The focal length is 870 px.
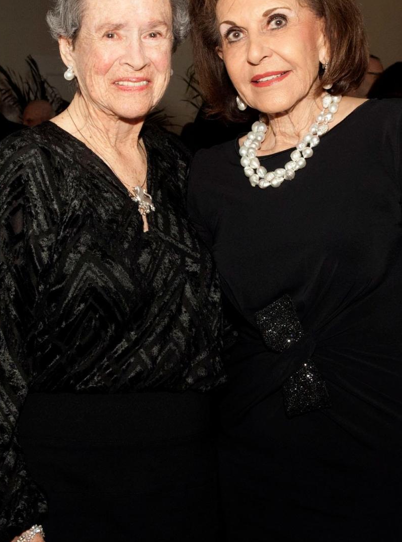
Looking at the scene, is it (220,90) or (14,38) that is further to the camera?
(14,38)

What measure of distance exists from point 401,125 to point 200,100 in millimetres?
7060

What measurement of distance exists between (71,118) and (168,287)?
41cm

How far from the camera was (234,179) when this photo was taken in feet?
6.27

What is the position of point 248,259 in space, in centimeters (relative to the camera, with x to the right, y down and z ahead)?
(10, -2, 180)

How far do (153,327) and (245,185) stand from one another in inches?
16.7

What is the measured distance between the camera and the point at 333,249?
5.68 ft

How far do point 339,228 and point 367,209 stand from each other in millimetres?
66

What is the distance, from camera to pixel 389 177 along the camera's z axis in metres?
1.73

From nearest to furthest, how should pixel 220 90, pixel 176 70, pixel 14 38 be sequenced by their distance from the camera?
pixel 220 90, pixel 176 70, pixel 14 38

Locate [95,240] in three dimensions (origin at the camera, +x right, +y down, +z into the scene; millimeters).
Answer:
(-198, -58, 1626)

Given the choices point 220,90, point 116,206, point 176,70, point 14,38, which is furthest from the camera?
point 14,38

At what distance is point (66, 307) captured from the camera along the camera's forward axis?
1580 mm

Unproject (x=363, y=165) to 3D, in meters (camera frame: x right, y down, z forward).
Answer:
(0.33, -0.21, 1.75)

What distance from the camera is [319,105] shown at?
188 centimetres

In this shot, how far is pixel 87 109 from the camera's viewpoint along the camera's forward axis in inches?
70.2

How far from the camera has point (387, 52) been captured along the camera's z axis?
946cm

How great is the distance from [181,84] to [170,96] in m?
0.16

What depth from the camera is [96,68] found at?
173 cm

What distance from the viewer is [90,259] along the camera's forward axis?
1610 mm

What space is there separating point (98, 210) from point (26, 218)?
152 millimetres

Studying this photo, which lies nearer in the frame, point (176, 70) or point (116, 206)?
point (116, 206)
